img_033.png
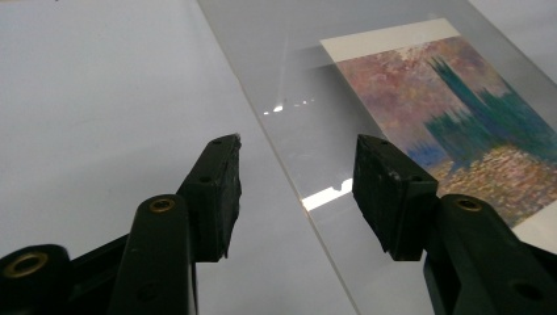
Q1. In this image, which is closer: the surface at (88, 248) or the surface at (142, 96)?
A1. The surface at (88, 248).

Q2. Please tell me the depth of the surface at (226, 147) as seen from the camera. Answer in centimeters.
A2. ~10 centimetres.

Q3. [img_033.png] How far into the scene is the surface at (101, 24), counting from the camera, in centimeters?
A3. ~19 centimetres.

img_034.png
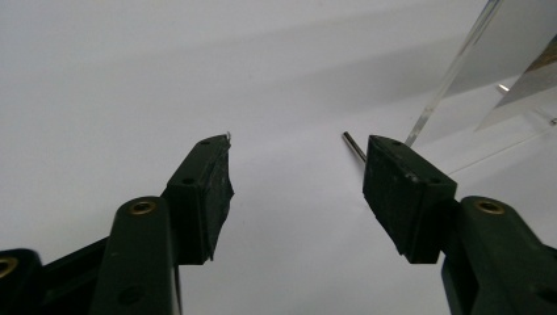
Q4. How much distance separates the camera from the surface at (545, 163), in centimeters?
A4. ~28 centimetres.

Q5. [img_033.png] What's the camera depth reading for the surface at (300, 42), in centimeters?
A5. ~23 centimetres.

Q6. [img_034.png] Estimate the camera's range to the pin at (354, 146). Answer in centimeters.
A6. ~25 centimetres.

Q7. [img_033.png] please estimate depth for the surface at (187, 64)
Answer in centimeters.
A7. ~20 centimetres.

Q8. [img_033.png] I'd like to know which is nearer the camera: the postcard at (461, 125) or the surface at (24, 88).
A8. The surface at (24, 88).

